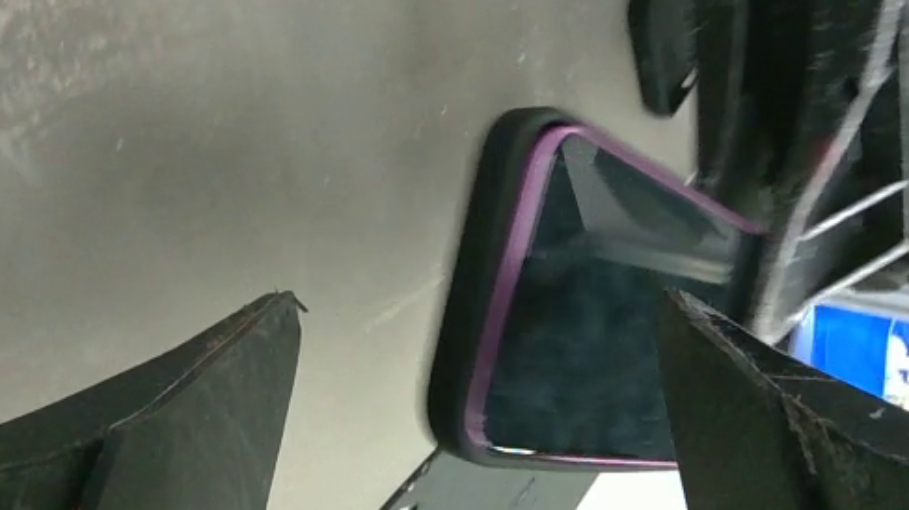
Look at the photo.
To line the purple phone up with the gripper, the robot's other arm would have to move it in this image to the left.
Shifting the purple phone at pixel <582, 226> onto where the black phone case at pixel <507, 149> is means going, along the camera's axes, 1.6 cm to the left, 1.5 cm up and 1.2 cm back.
